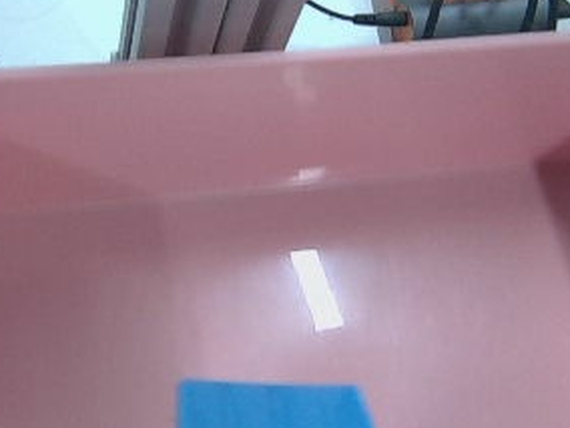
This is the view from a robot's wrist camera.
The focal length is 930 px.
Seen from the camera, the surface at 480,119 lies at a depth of 40 cm.
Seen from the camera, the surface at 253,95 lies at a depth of 34 cm.
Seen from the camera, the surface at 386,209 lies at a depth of 43 cm.
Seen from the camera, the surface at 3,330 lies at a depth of 36 cm.
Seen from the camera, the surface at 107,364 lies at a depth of 37 cm.
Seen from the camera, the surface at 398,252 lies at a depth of 42 cm.
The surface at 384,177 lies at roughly 43 cm from the camera.
